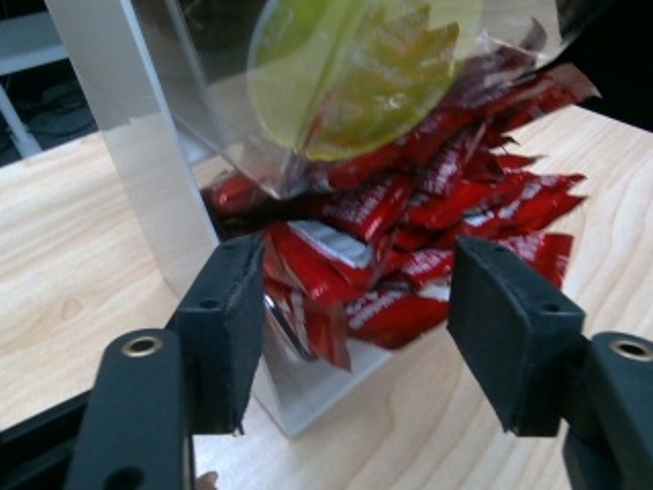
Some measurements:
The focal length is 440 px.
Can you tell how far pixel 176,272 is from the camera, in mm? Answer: about 216 millimeters
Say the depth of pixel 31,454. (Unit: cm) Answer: about 5.8 centimeters
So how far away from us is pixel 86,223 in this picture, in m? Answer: about 0.295 meters
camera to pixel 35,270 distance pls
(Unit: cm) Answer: about 26.5 centimeters
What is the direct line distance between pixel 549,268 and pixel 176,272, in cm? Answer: about 16.3 centimeters
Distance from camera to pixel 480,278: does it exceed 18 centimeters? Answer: no
